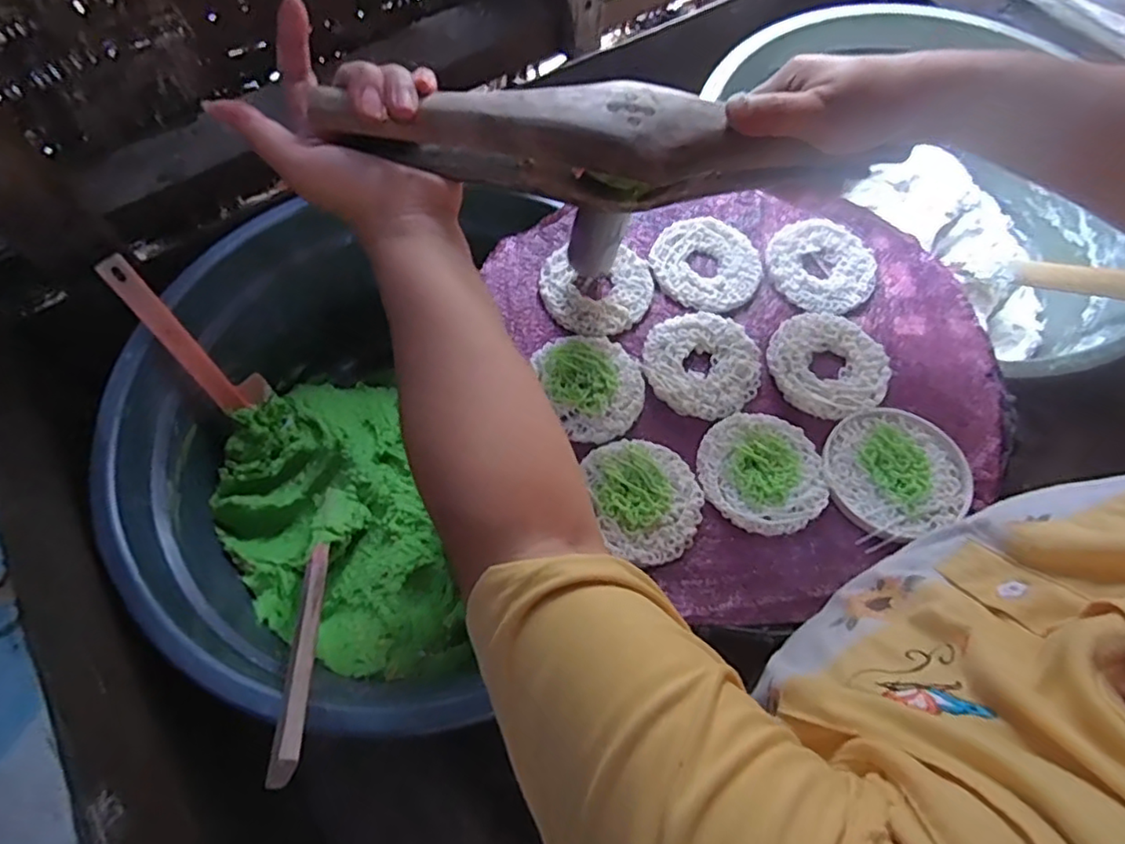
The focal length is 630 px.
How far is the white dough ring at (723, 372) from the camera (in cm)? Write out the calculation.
Opposite edges: (641, 366), (761, 366)
Real size: about 8.3 cm
Size in pixels = 761 - 641 = 120 px
Depth = focal length * real size / size in pixels = 630 * 8.3 / 120 = 43.6 cm
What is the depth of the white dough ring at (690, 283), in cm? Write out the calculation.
Opposite edges: (649, 265), (762, 265)
Real size: about 8.4 cm
Size in pixels = 762 - 649 = 113 px
Depth = focal length * real size / size in pixels = 630 * 8.4 / 113 = 46.8 cm
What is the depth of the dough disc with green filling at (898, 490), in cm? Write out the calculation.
Opposite edges: (824, 474), (972, 474)
Real size: about 9.4 cm
Size in pixels = 972 - 824 = 148 px
Depth = focal length * real size / size in pixels = 630 * 9.4 / 148 = 40.0 cm
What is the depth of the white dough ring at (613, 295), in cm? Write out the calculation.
Opposite edges: (538, 291), (654, 291)
Real size: about 8.4 cm
Size in pixels = 654 - 538 = 116 px
Depth = focal length * real size / size in pixels = 630 * 8.4 / 116 = 45.6 cm
